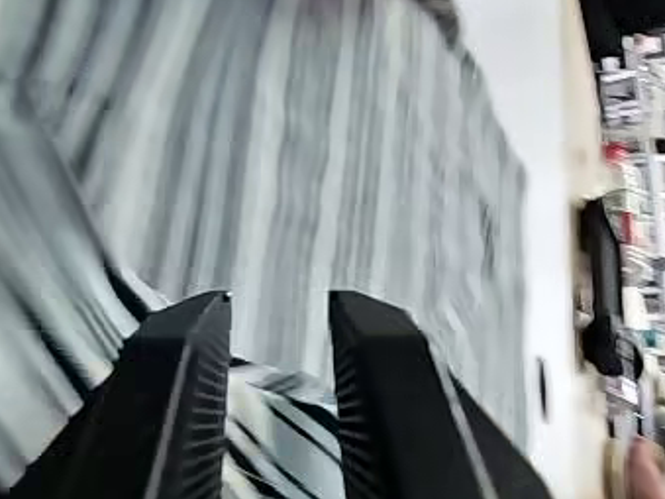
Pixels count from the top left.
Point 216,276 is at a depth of 14 cm.
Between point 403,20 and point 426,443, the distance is 24 cm.
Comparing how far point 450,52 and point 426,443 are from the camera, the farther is point 450,52.
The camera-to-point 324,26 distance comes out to 21 cm.
